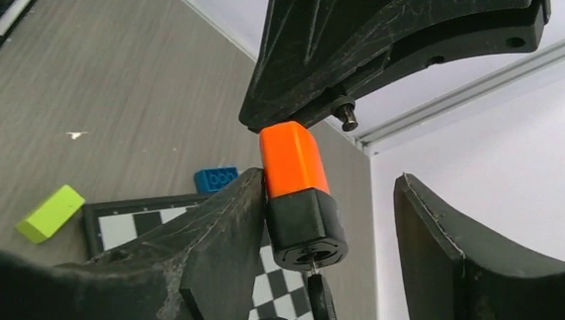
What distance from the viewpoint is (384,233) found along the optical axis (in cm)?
91.7

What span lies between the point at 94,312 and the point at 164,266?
1.8cm

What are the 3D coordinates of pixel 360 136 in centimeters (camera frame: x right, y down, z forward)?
(20.0, -6.1, 107.3)

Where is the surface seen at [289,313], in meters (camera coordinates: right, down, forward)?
(0.012, 0.213, 0.614)

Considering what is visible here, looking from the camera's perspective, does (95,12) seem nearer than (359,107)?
Yes

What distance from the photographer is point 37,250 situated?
0.433 metres

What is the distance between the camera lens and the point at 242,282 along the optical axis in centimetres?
11.6

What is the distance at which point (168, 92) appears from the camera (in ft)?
2.042

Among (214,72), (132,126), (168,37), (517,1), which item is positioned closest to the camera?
(517,1)

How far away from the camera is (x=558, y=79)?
2.588 feet

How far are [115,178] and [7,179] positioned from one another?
105mm

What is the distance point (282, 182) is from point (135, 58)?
1.708 ft

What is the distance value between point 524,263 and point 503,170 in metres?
0.822

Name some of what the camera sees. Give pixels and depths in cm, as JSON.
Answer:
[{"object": "black key", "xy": [322, 309], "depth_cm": 13.2}, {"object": "lock", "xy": [290, 158], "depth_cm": 14.2}]

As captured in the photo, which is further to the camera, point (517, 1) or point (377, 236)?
point (377, 236)

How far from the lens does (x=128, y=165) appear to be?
535 millimetres

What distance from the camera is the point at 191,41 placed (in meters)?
0.697

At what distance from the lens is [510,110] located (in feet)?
2.751
